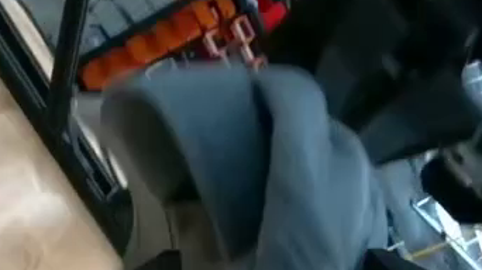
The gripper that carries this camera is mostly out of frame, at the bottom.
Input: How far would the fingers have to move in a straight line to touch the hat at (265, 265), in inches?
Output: around 0.6 in
